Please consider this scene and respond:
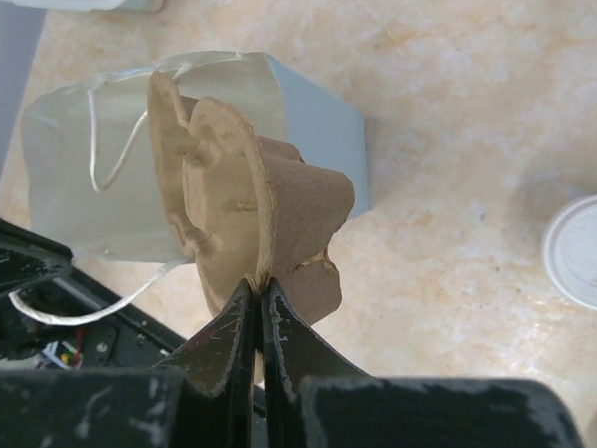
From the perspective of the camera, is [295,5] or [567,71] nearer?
[567,71]

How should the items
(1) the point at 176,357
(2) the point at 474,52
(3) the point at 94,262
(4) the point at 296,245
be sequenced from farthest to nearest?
(3) the point at 94,262 → (2) the point at 474,52 → (4) the point at 296,245 → (1) the point at 176,357

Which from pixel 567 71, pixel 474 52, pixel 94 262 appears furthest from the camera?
pixel 94 262

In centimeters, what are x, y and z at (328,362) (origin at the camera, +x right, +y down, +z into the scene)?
(0.5, 2.5, 8.0)

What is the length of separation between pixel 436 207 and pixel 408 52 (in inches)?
6.92

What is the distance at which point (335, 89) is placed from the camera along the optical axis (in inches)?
20.38

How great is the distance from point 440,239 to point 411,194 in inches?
2.29

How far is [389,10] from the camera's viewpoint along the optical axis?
1.628 feet

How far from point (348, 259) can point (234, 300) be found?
0.405m

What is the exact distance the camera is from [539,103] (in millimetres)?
446

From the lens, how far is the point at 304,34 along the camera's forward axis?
1.740ft

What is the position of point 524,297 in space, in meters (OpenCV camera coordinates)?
(0.230, 0.075, 0.452)

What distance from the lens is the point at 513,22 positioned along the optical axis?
45.4cm

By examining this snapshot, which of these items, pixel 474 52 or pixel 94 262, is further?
pixel 94 262

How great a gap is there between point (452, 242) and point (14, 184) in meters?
0.700

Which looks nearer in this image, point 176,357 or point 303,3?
point 176,357

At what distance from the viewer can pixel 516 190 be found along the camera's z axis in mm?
454

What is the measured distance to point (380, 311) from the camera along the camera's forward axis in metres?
0.502

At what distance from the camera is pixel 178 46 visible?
1.950ft

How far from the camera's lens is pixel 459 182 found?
1.550ft

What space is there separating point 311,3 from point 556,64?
27.8 centimetres

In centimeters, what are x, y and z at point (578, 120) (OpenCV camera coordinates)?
(27.2, -10.1, 43.5)

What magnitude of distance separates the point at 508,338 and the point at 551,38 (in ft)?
1.001
